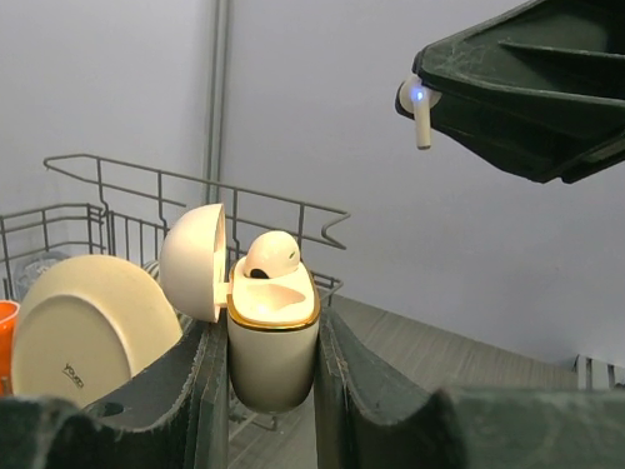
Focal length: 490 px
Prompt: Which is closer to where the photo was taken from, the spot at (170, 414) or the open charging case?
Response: the spot at (170, 414)

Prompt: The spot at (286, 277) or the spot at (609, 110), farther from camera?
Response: the spot at (609, 110)

